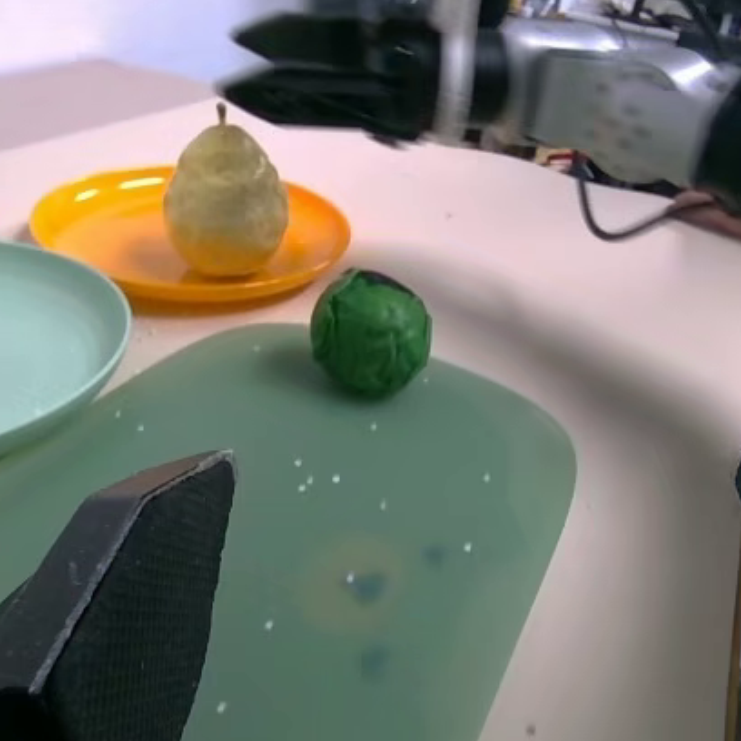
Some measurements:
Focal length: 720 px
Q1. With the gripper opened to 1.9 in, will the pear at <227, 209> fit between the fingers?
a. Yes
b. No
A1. b

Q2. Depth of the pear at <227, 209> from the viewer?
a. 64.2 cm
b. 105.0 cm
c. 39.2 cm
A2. c

